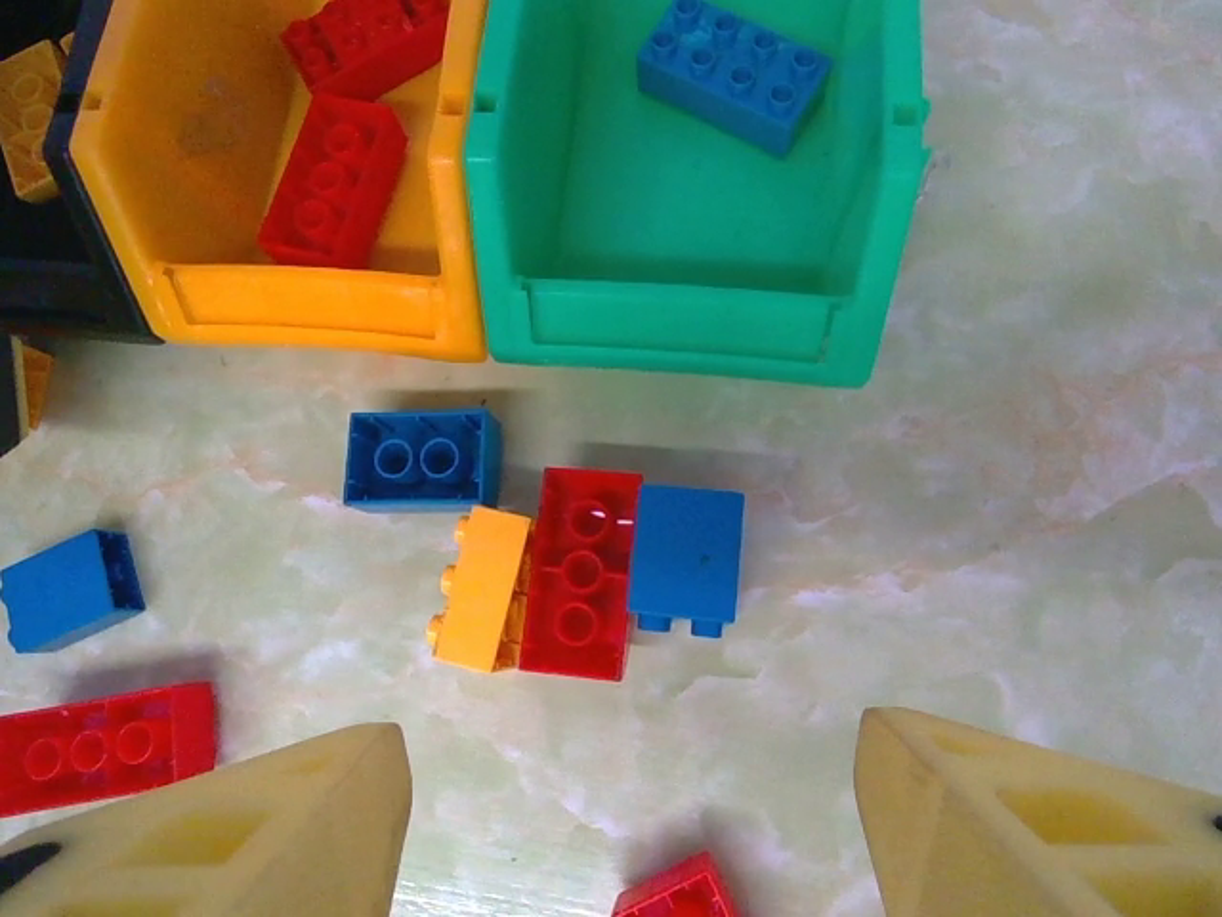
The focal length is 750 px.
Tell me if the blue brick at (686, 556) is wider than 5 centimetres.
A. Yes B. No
B
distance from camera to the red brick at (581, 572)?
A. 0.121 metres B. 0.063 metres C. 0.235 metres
C
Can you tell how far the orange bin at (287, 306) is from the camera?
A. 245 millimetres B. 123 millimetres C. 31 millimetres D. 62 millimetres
A
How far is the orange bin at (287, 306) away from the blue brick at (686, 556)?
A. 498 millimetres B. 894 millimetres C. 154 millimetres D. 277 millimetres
C
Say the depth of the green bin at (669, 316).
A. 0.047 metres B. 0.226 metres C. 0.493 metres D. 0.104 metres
B
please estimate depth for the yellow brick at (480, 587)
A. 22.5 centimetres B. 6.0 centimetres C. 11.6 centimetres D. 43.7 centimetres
A
